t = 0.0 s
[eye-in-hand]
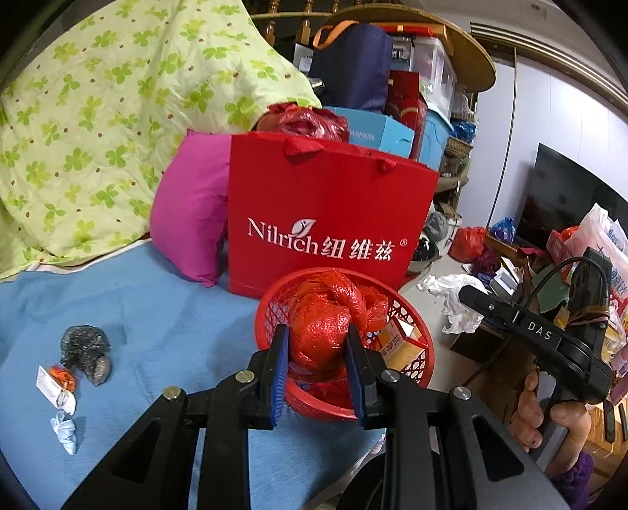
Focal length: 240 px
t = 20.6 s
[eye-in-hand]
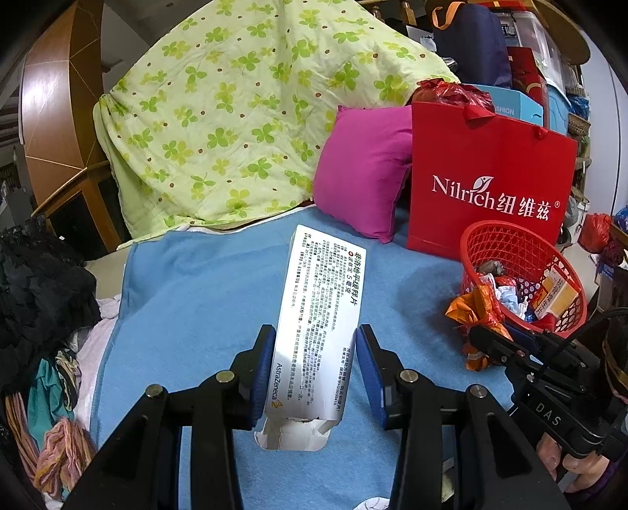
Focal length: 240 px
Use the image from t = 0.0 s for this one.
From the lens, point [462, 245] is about 169.5 centimeters away.
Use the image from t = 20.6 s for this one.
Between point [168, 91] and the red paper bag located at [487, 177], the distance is 117.1 centimeters.
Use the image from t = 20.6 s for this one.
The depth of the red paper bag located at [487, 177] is 30.5 centimeters.
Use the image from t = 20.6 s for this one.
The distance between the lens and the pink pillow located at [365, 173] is 53.3 centimeters.
